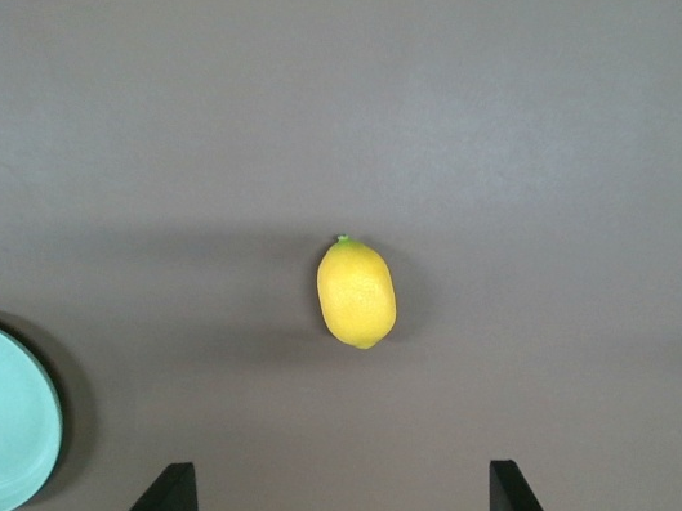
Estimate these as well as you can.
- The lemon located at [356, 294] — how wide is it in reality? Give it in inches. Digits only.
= 2.3
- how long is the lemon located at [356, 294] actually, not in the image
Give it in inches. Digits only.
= 3.6
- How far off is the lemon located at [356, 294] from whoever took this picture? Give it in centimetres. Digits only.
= 38.2
